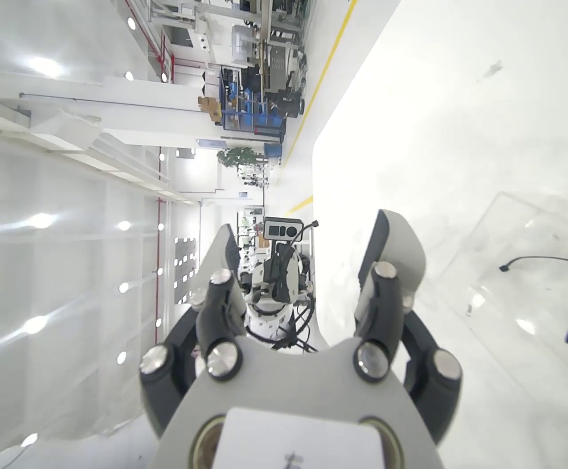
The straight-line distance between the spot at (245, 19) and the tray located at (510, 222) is 187.4 in.
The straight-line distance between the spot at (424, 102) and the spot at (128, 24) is 296.5 in.
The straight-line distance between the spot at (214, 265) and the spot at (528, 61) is 9.9 in.
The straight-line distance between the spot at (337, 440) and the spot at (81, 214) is 240.5 in.
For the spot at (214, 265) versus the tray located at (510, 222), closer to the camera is the spot at (214, 265).
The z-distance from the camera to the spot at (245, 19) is 131.2 in.
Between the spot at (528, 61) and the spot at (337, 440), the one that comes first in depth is the spot at (337, 440).
